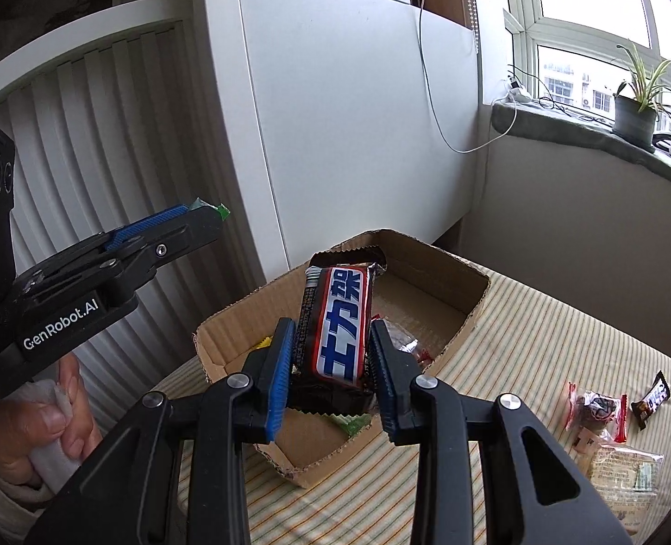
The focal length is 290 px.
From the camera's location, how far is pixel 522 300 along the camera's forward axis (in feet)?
1.002

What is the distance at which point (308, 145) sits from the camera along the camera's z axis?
0.308 metres

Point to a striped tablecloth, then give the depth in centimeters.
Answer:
(526, 370), 23.4 centimeters

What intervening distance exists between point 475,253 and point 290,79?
0.770 m

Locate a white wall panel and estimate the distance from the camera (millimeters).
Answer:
(350, 124), 338 millimeters

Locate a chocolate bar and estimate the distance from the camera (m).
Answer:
(338, 328), 0.099 m

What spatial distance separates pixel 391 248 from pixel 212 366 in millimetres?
249

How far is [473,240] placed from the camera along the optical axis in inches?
31.84

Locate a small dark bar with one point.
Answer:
(651, 400)

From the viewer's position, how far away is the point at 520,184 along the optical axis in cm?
60.2

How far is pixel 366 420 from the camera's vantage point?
216 millimetres

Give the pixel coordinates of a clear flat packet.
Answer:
(623, 472)

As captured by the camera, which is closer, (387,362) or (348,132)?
(387,362)

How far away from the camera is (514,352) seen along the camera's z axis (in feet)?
0.831

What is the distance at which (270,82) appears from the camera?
0.238 meters

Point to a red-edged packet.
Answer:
(598,409)

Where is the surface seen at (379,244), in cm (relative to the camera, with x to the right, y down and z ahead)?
(5.7, -3.6, 36.4)

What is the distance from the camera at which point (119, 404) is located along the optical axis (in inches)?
14.82

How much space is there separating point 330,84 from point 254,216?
0.601 ft

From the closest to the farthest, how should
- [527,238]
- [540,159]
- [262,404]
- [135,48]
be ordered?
[262,404] < [135,48] < [540,159] < [527,238]

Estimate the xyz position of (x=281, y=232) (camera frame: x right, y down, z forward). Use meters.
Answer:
(-0.064, -0.048, 0.333)

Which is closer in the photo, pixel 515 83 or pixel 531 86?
pixel 515 83

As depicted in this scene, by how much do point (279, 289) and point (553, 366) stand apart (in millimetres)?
311
